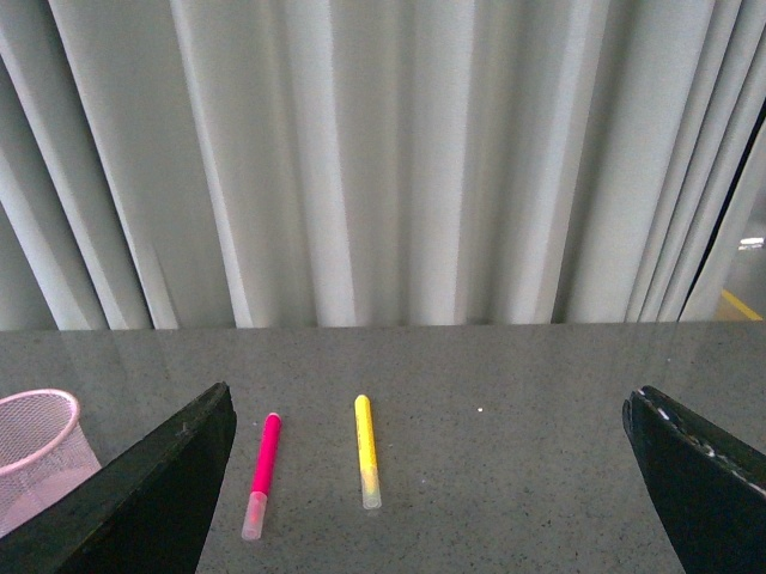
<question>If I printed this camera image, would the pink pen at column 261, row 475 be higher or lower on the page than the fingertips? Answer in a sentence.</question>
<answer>The pink pen at column 261, row 475 is lower in the camera image.</answer>
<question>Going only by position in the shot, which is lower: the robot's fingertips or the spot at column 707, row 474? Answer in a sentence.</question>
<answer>The spot at column 707, row 474 is lower in the shot.</answer>
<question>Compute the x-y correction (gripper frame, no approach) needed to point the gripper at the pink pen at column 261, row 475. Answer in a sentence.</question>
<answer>Move the gripper 4.7 inches left and 11.3 inches down.</answer>
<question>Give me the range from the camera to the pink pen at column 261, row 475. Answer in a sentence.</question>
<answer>I'd estimate 16.9 inches.</answer>
